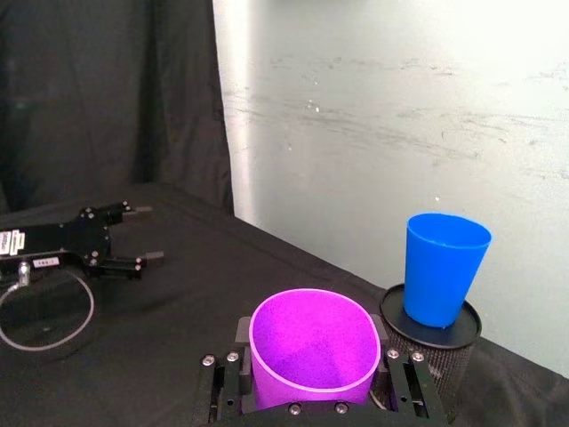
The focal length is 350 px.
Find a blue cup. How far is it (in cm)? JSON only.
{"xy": [429, 276], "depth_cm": 27.1}
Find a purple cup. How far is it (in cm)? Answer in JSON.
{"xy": [315, 340], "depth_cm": 16.5}
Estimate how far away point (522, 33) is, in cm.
53.8
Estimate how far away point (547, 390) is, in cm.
34.8
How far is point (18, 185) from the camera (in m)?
0.741
